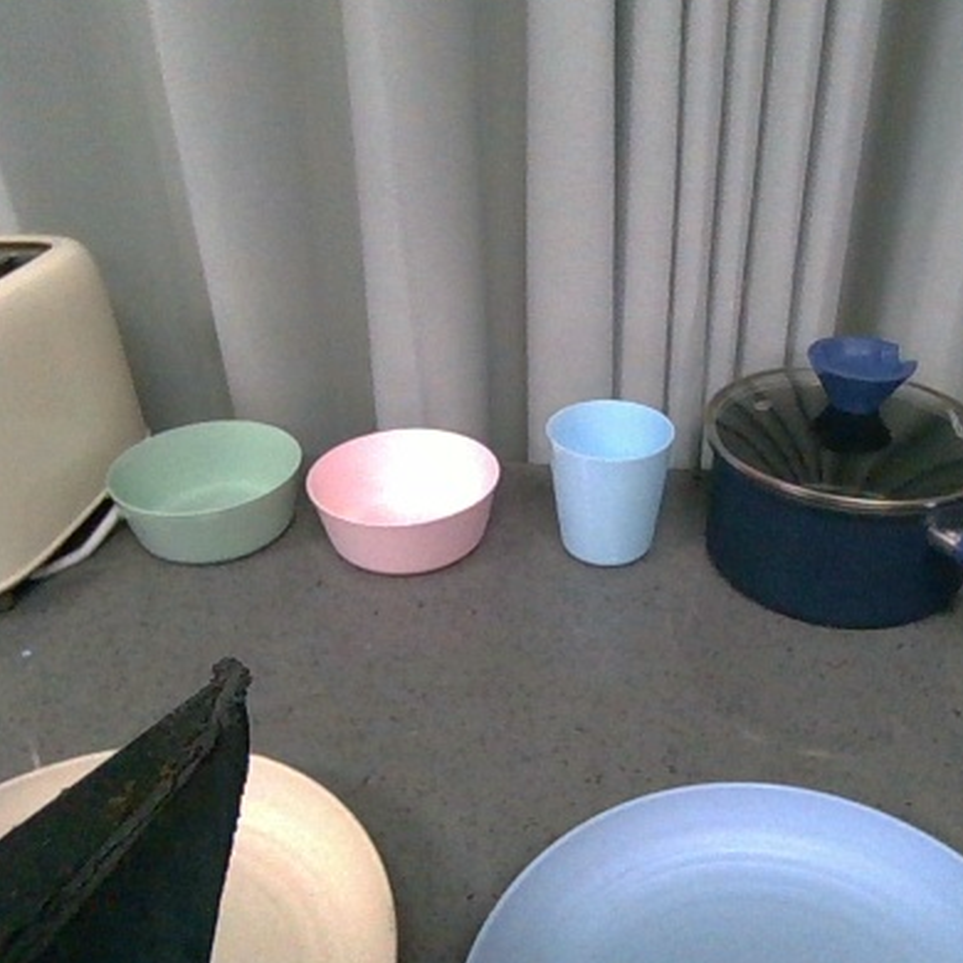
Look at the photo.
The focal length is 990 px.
<question>Does moving the lidded navy pot at (850, 514) to the image centre require decreasing its x-coordinate?</question>
<answer>Yes.</answer>
<question>Counting pixel columns from the left edge, does the cream plate at (322, 897) come after the middle column?</question>
<answer>No.</answer>
